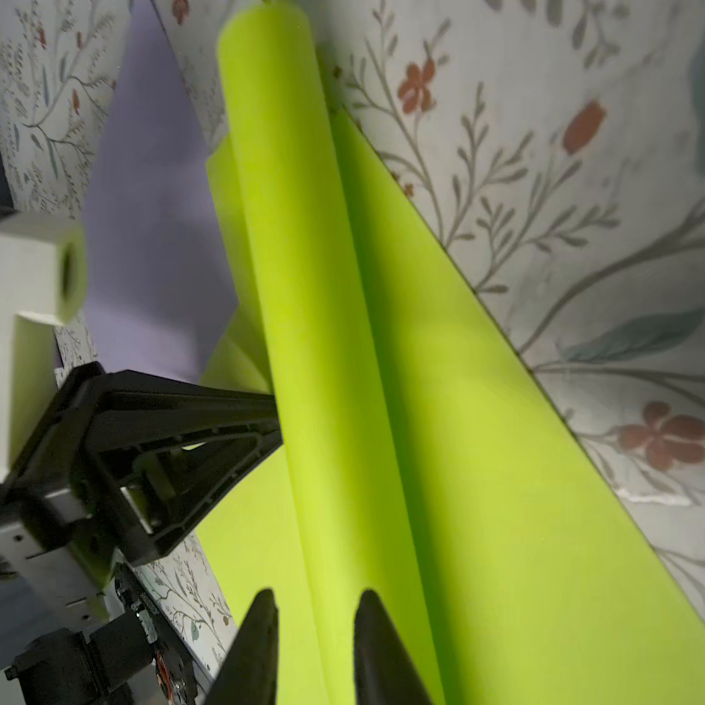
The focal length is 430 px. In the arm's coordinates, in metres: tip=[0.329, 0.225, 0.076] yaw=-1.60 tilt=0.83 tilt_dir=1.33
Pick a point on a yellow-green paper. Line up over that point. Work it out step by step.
Yellow-green paper: at (445, 500)
Where the gripper would land: (475, 490)
Gap right in the image ≈ -0.010 m
Gap up in the image ≈ -0.008 m
Image right, in the arm's axes = (cos(yaw), sin(yaw)) = (cos(-1.60), sin(-1.60)) = (-0.029, -1.000)
Image up, in the arm's axes = (-sin(yaw), cos(yaw)) = (1.000, -0.029)
Move = gap right · image right + gap up · image up = -0.010 · (-0.029, -1.000) + (-0.008) · (1.000, -0.029) = (-0.008, 0.010) m
New position = tip + move = (0.329, 0.225) + (-0.008, 0.010) = (0.321, 0.235) m
Distance to move = √((-0.008)² + 0.010²) = 0.013 m
Lined up before the move (within 0.02 m)? 0.013 < 0.02, so yes
